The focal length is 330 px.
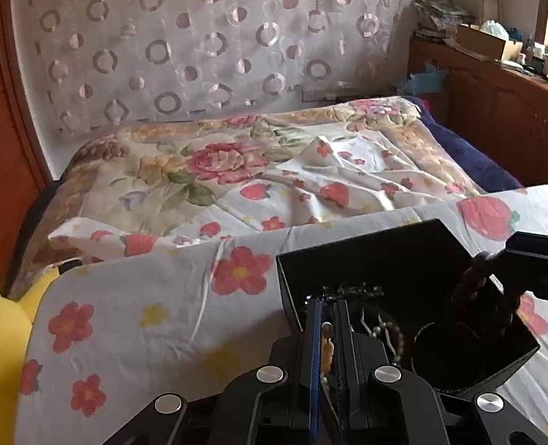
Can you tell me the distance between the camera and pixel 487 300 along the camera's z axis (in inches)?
6.73

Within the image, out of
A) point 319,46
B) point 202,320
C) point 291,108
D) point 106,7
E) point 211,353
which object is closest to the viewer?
point 211,353

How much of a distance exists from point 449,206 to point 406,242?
13.9 cm

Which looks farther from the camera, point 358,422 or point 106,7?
point 106,7

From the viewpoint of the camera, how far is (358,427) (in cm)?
6.2

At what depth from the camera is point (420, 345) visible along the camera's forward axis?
20.0 centimetres

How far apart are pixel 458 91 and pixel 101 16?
6.794ft

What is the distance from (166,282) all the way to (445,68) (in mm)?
1943

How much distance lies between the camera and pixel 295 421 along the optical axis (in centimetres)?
6.7

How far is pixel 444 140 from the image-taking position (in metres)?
1.029

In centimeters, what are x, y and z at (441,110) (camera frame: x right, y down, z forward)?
(94.1, -66.0, 163.1)

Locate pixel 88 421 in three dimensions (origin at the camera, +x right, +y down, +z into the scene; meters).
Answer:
(-0.143, 0.140, 0.178)

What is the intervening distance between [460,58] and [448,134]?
80.2 centimetres

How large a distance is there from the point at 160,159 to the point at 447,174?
891mm

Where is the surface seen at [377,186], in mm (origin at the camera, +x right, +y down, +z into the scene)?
(265, -95, 813)

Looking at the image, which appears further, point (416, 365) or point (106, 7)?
point (106, 7)

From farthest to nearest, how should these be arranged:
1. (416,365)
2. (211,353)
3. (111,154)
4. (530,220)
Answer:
(111,154), (530,220), (211,353), (416,365)

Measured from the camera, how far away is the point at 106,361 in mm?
218

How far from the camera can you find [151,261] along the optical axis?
0.300 meters

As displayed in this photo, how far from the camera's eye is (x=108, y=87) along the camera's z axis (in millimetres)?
1652

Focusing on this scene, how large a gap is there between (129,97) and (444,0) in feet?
6.971

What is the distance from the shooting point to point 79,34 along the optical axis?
140.0 centimetres

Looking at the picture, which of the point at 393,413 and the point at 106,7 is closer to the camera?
the point at 393,413
